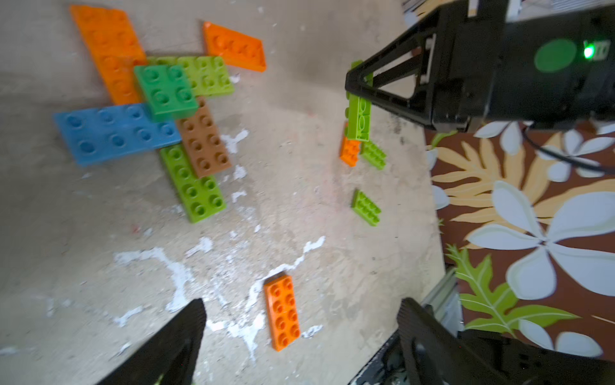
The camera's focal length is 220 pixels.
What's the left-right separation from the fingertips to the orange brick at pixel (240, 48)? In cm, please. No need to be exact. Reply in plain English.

Something like 7 cm to the left.

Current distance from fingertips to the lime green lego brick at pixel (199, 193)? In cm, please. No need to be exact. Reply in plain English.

Estimated at 14 cm.

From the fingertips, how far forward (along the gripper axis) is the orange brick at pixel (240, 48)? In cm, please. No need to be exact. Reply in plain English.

About 21 cm along the axis.

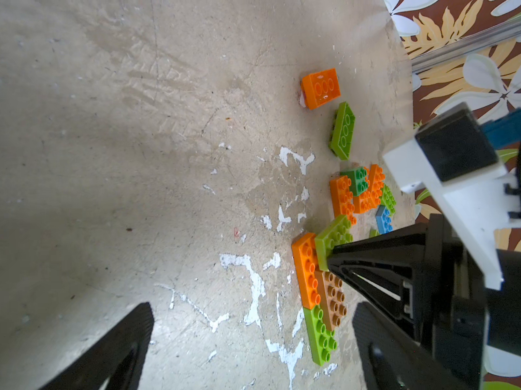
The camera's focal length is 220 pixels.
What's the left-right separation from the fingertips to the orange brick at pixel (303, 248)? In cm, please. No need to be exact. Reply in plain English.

Something like 4 cm to the right.

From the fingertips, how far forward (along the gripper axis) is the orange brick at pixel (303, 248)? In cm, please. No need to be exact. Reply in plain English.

About 10 cm along the axis.

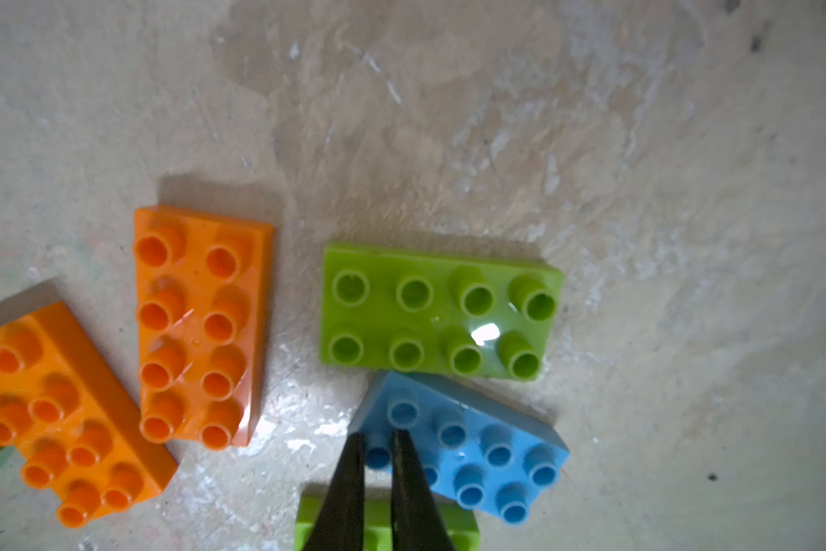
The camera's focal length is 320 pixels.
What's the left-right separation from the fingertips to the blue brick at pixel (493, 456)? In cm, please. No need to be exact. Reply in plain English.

Something like 3 cm to the right.

